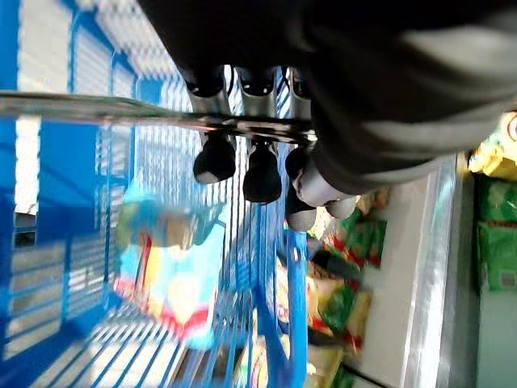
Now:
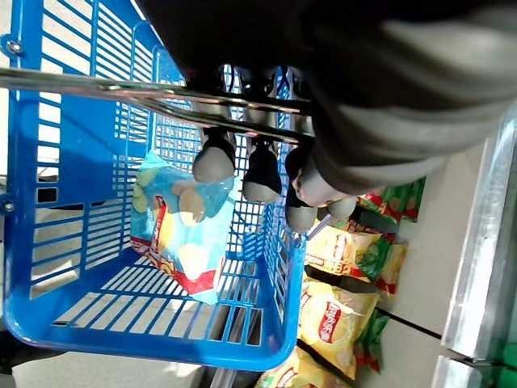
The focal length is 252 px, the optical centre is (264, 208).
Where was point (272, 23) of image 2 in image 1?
on the gripper
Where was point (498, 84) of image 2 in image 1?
on the gripper
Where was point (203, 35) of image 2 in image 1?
on the gripper
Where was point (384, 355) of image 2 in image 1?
out of view
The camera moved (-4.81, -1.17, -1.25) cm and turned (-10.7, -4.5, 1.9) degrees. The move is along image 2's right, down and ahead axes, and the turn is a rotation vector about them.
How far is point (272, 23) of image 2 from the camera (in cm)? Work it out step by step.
In image 1: it moves with the camera, so can't triangulate
Estimated depth ≈ 5.9 cm
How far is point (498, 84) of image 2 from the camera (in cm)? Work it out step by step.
In image 1: it moves with the camera, so can't triangulate
Estimated depth ≈ 4.4 cm
